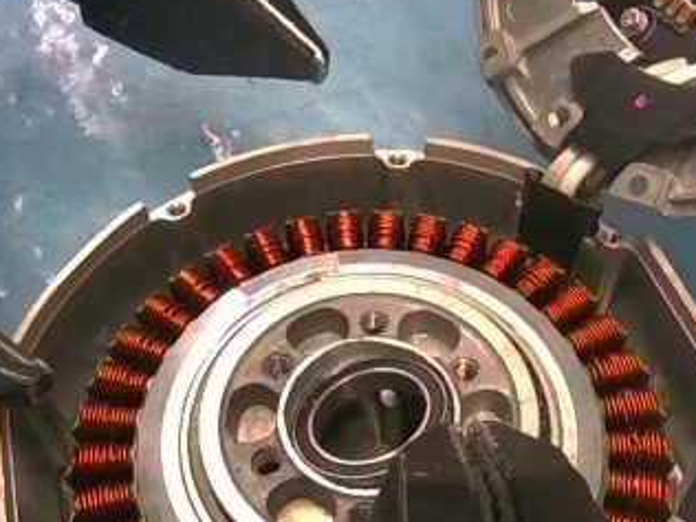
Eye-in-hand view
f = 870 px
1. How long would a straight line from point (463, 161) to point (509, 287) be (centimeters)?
2.1 cm.
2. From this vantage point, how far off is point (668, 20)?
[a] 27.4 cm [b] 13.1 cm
[b] 13.1 cm
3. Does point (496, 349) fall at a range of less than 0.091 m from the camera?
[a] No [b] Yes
[a] No
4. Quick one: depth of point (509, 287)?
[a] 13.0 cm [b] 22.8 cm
[a] 13.0 cm
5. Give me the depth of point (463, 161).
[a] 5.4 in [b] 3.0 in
[a] 5.4 in
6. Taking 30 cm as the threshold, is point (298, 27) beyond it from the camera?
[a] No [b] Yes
[a] No
